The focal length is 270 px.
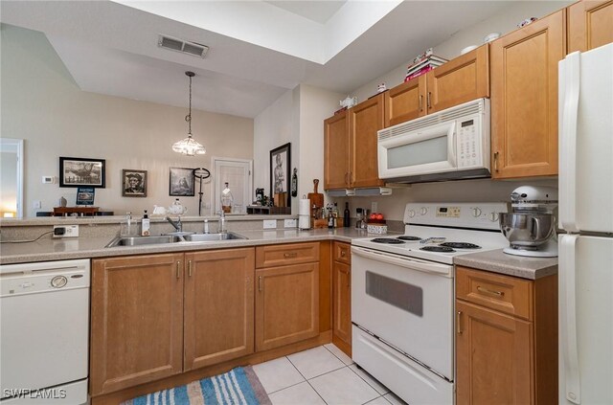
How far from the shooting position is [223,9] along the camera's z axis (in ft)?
6.75

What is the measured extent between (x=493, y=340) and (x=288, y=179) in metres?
2.59

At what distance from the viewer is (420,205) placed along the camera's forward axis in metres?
2.16

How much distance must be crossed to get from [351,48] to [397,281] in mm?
1862

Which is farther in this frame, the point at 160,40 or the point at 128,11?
the point at 160,40

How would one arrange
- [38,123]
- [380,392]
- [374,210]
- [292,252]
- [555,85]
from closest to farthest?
[555,85] → [380,392] → [292,252] → [374,210] → [38,123]

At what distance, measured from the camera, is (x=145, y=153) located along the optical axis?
439 centimetres

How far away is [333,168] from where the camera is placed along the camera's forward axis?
9.18 ft

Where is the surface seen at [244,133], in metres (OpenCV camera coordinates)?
(-1.17, -1.31, 5.10)

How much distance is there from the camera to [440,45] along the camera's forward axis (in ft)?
7.09

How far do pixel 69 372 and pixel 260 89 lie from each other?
11.4 feet

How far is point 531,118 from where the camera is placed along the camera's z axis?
1.34 meters

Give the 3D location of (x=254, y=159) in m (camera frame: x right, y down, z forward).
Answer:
(-0.99, -0.82, 5.09)

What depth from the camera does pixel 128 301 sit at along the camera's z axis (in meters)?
1.54

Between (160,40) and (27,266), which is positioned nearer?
(27,266)

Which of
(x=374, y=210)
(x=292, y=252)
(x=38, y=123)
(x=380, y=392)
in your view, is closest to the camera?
(x=380, y=392)

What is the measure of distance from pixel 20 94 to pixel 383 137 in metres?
4.87

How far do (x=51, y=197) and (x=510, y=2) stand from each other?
5568 mm

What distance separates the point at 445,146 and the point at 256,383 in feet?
6.37

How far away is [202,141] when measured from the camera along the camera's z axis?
4.77 metres

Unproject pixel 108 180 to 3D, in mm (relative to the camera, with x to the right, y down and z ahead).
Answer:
(-3067, -342, 4172)

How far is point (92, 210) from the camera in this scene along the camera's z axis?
3639mm

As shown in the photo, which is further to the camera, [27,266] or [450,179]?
[450,179]
